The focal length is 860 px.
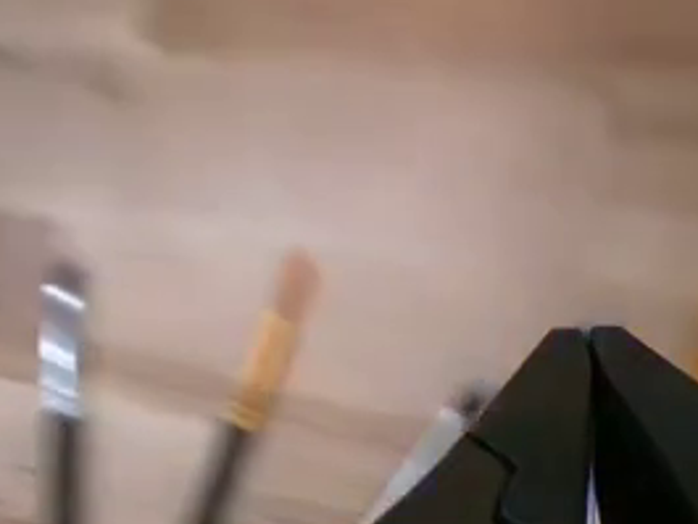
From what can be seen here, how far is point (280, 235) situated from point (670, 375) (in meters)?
0.13

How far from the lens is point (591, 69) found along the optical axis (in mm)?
168

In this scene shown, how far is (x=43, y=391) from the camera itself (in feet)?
0.78

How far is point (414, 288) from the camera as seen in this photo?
0.621ft

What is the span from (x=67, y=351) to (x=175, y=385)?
0.03 meters

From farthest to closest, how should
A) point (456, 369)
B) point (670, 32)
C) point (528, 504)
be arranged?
point (456, 369)
point (670, 32)
point (528, 504)

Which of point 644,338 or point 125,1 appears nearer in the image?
point 644,338

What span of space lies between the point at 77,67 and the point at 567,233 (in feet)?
0.43

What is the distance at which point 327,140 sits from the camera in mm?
197

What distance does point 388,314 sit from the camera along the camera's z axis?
0.633ft

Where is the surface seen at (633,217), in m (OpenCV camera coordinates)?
(0.058, -0.009, 0.166)

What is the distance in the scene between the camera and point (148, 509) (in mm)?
227

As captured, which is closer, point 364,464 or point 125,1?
point 364,464

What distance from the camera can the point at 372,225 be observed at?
19.3 cm

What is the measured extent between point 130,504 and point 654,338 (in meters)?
0.14

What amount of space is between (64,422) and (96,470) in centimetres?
1.5

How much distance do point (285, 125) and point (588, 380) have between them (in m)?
0.13

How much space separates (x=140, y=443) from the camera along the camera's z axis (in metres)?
0.23

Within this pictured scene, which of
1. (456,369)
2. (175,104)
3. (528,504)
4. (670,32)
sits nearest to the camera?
(528,504)

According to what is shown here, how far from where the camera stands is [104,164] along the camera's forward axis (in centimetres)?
22.6

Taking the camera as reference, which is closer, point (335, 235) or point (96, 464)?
point (335, 235)

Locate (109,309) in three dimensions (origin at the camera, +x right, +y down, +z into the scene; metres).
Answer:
(-0.058, 0.011, 0.228)

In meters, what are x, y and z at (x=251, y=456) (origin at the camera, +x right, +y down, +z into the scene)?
(-0.021, 0.045, 0.212)
